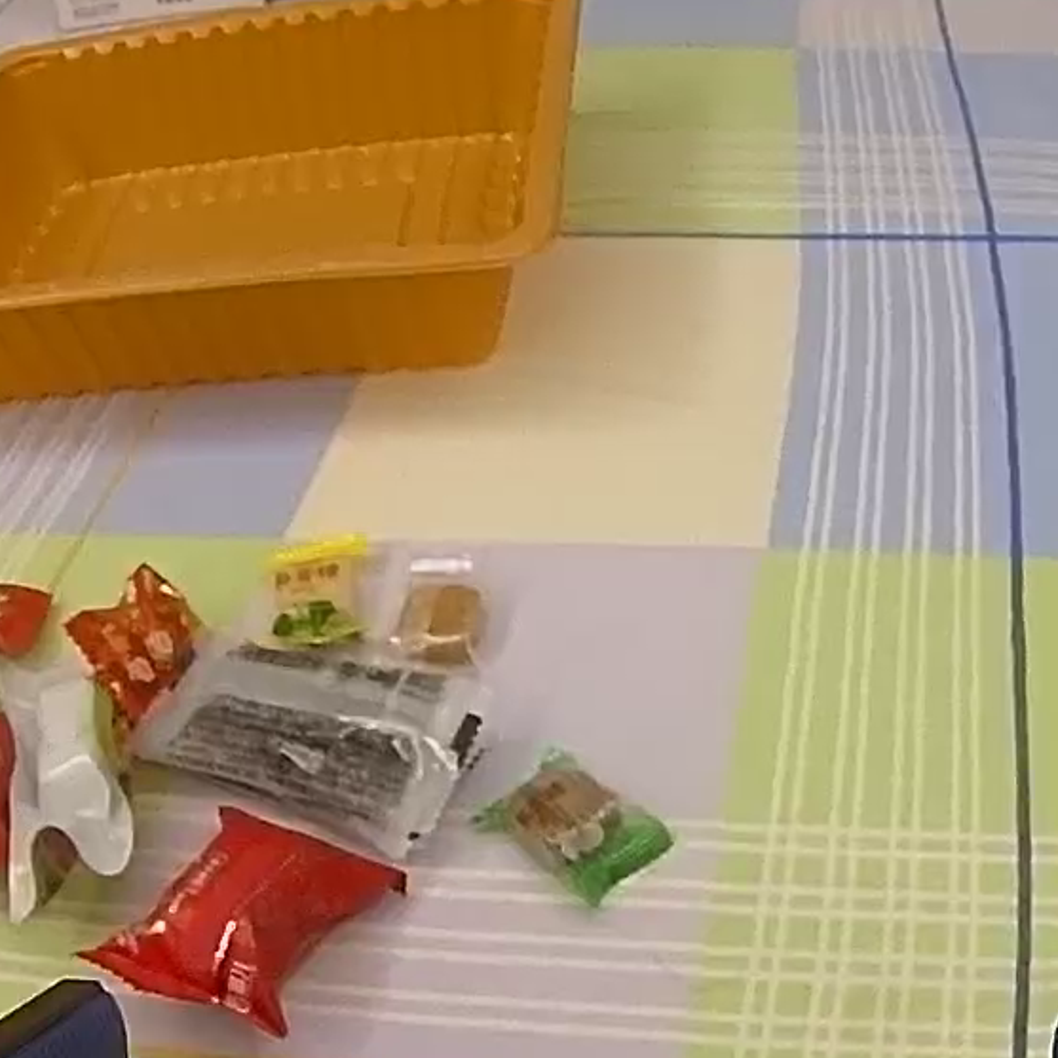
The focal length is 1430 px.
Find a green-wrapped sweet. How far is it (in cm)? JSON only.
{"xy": [578, 834], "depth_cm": 33.3}
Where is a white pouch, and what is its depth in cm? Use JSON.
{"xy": [65, 787], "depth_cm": 33.7}
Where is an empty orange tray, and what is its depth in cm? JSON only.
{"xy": [141, 340], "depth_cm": 47.2}
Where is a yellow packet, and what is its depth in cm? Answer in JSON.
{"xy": [316, 587], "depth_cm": 40.3}
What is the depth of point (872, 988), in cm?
31.4
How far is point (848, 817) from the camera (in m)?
0.347
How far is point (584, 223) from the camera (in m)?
0.547
